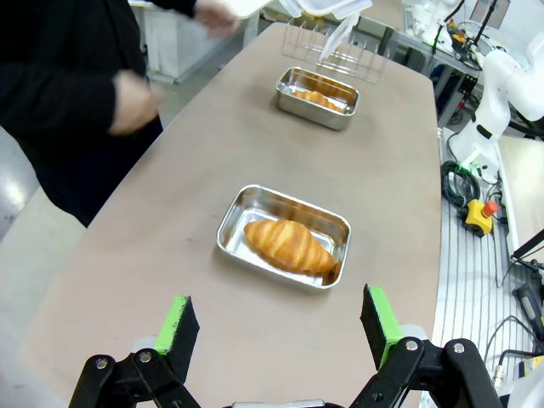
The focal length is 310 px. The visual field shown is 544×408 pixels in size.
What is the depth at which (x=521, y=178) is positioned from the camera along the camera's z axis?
825 mm

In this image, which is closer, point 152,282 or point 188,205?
point 152,282

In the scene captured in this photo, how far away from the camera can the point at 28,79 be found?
28.9cm

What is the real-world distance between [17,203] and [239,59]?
1.591m

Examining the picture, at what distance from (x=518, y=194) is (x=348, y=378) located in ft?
2.812

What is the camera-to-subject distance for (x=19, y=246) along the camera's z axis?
1.260 metres

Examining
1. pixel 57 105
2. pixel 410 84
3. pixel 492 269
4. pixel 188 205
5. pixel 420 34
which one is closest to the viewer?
pixel 57 105

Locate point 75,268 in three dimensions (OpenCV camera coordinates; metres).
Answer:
(-0.311, 0.094, 0.413)

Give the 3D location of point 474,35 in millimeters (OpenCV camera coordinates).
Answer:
(1371, -1174, 1527)

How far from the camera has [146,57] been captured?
216.0 centimetres

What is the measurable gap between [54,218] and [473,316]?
1.856 meters

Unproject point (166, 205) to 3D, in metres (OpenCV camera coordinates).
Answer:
(-0.180, -0.006, 0.503)

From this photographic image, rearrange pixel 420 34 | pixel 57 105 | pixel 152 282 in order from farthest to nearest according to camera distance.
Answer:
1. pixel 420 34
2. pixel 152 282
3. pixel 57 105

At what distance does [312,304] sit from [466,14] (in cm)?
229.4

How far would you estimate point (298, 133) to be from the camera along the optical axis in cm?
64.7

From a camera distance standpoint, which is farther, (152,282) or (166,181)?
(166,181)

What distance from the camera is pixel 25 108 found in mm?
300

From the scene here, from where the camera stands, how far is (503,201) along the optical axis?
81.9 cm

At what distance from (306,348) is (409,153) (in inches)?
19.96

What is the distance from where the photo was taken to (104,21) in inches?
14.90

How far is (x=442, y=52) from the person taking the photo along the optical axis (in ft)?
4.222

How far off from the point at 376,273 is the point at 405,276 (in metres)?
0.057
